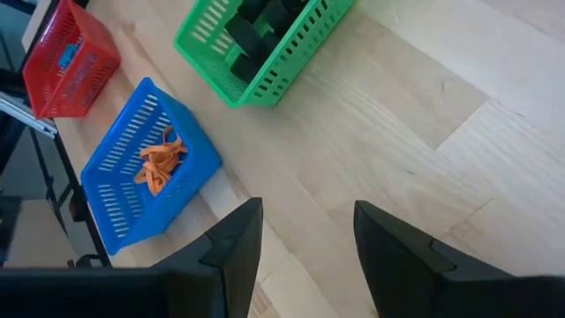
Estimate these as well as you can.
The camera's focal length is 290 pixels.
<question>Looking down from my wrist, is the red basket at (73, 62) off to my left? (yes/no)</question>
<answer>yes</answer>
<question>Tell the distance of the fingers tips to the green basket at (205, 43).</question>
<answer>238 mm</answer>
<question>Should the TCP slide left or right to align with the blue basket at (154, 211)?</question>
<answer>left</answer>
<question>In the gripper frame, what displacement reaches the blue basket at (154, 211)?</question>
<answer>133 mm left, 84 mm down, 140 mm forward</answer>
